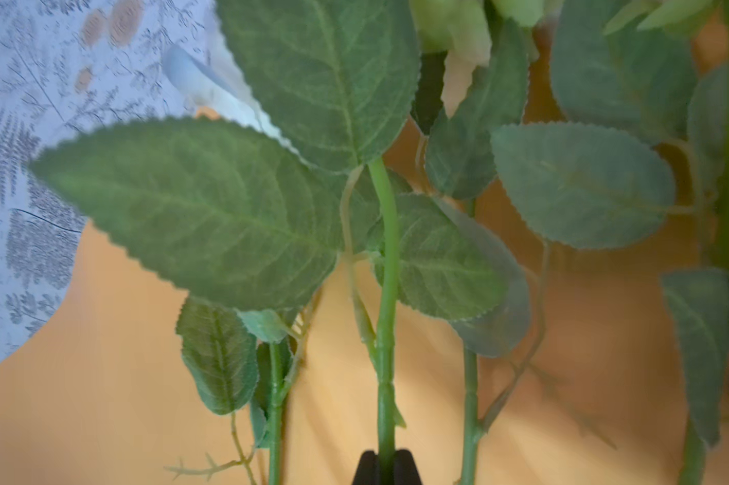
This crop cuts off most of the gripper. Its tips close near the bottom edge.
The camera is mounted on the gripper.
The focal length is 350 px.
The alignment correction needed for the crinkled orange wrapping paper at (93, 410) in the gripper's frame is 0.183 metres to the left and 0.082 metres down.
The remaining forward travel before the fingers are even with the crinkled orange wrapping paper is 0.099 metres.
